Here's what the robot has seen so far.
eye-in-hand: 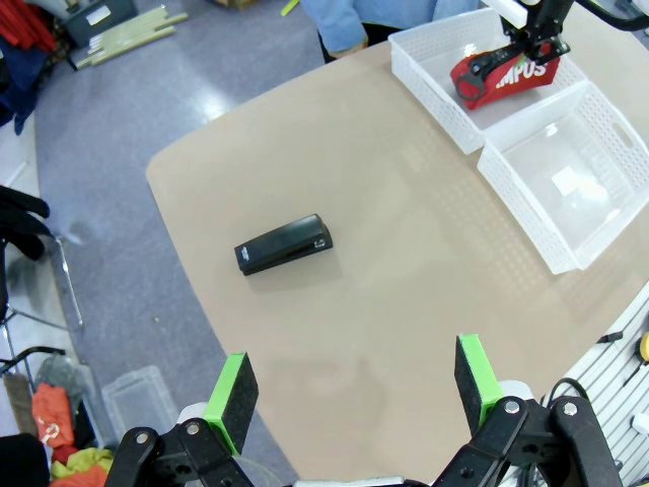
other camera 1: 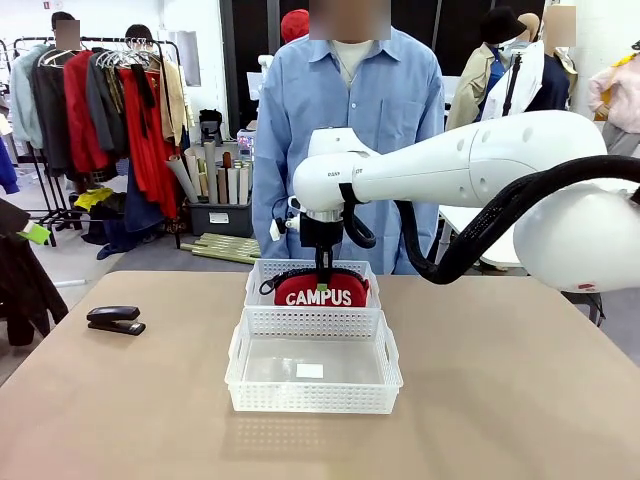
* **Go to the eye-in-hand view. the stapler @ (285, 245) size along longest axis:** 11.5 centimeters.
